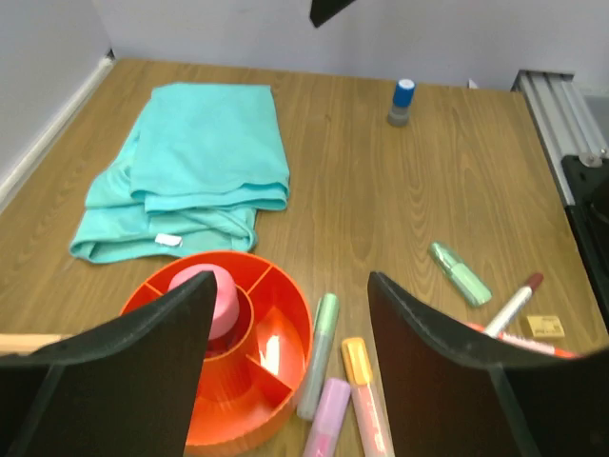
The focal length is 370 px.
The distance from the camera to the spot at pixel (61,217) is 451 mm.
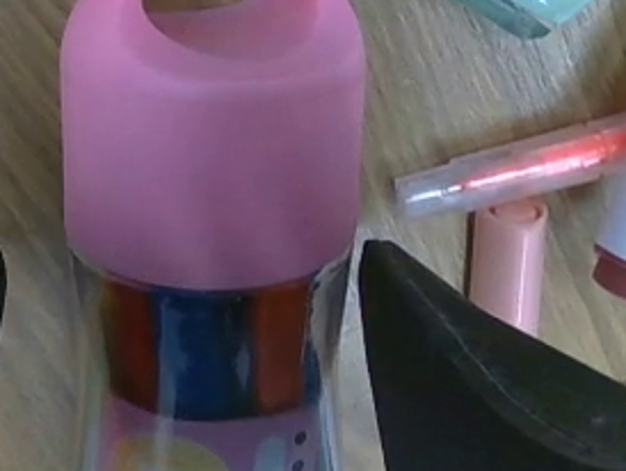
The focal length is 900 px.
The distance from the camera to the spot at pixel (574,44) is 153 mm.
